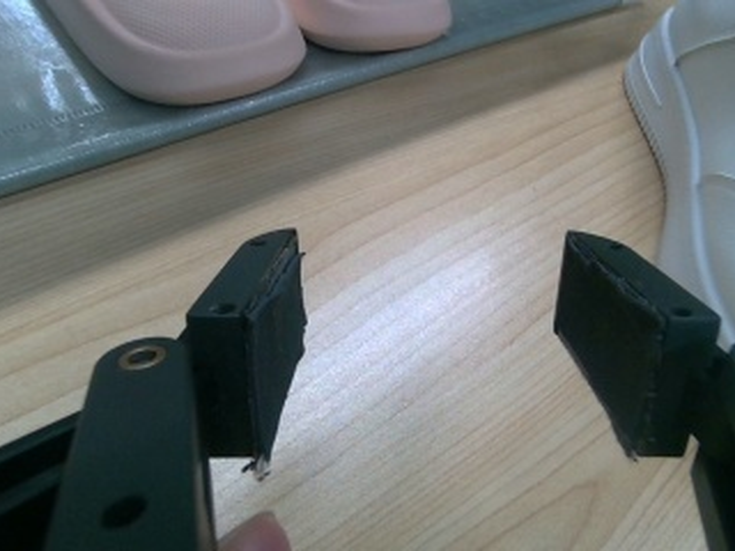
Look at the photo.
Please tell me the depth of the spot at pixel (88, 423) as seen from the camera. 6.3 cm
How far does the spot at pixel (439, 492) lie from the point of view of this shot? 15.4 cm
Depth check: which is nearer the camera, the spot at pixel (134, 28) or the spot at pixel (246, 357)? The spot at pixel (246, 357)
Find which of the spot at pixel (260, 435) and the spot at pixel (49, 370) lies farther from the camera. The spot at pixel (49, 370)
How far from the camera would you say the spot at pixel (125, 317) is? 16.9 cm
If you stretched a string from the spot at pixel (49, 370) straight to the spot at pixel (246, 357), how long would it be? 11.2 cm
